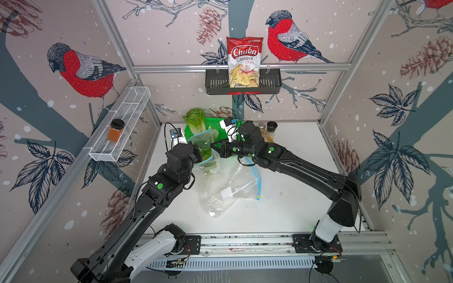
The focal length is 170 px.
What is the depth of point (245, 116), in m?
1.26
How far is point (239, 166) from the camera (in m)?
0.92
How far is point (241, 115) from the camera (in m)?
1.25
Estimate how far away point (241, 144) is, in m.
0.57
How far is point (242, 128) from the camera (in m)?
0.56
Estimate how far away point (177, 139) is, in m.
0.56
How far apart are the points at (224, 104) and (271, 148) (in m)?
0.70
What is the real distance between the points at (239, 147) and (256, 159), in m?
0.08
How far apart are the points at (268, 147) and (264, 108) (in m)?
0.71
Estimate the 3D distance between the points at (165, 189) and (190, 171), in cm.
10.8
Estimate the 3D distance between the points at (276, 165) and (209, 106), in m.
0.79
